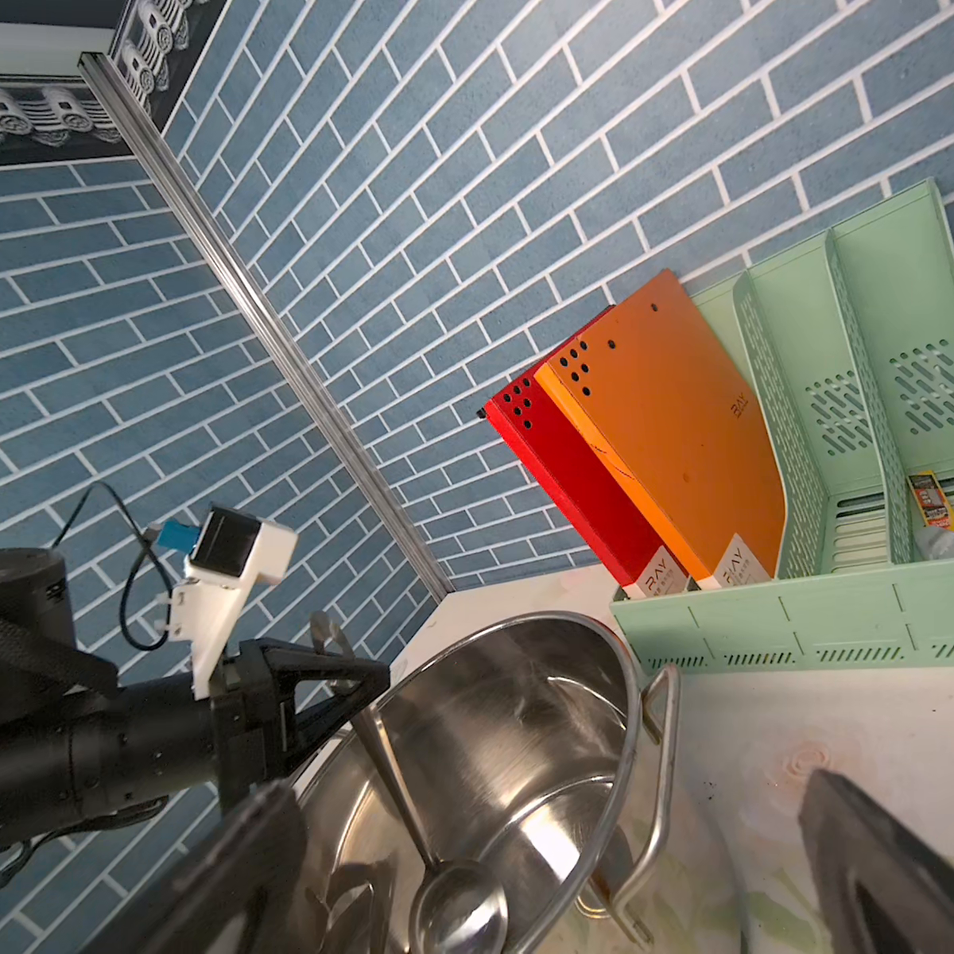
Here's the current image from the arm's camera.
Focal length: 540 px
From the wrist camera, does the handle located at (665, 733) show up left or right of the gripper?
right

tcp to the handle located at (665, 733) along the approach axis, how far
12.1 cm

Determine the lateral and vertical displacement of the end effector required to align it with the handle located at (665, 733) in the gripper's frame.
right 6.0 cm / down 12.2 cm

